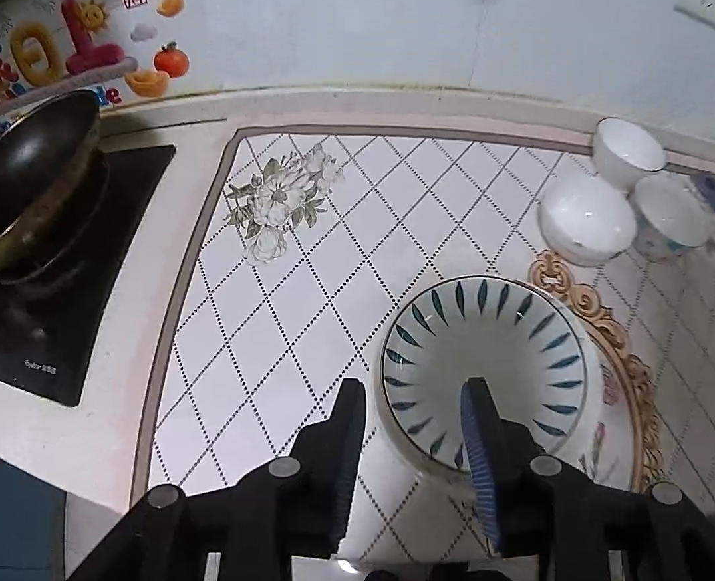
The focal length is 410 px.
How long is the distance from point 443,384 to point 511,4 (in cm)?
44.2

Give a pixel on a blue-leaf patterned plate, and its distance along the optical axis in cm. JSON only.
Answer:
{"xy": [483, 357], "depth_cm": 34.8}

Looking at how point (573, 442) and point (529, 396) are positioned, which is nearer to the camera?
point (573, 442)

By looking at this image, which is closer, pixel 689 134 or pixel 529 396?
pixel 529 396

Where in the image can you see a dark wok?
[21,191]

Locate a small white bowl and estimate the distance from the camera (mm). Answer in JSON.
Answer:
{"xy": [629, 154], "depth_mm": 421}

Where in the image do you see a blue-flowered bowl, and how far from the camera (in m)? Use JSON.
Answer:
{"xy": [671, 217], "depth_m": 0.360}

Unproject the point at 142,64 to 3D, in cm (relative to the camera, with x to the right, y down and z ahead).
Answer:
(-33.8, -33.4, 48.7)

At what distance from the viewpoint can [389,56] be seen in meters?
0.475

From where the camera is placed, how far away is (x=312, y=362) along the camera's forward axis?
374mm

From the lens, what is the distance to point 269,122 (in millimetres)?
552

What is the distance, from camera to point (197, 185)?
50.1 cm

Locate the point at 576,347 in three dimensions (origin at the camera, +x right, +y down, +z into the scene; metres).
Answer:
(0.189, 0.051, 0.316)

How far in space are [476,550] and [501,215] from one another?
0.356 meters

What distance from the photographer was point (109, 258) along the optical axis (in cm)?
44.8

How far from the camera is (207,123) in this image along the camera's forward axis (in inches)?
22.37

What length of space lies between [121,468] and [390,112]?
0.555 metres

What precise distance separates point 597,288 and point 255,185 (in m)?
0.425

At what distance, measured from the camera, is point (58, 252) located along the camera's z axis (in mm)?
392

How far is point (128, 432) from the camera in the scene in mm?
346

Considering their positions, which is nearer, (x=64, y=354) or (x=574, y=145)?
(x=64, y=354)
